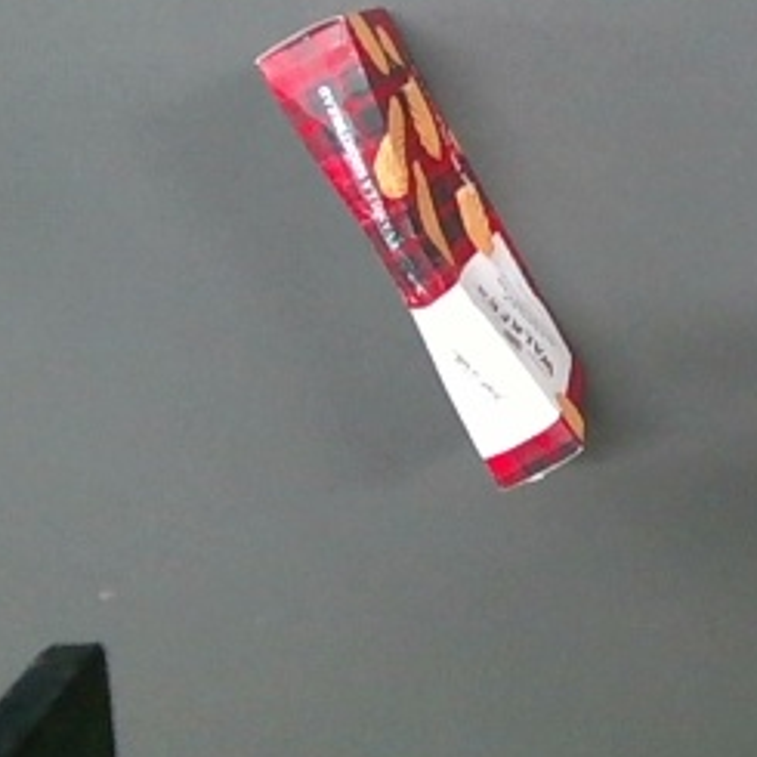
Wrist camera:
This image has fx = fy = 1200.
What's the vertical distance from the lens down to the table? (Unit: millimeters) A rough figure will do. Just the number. 586
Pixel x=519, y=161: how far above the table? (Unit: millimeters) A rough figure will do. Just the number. 0
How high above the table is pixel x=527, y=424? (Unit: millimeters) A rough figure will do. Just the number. 109
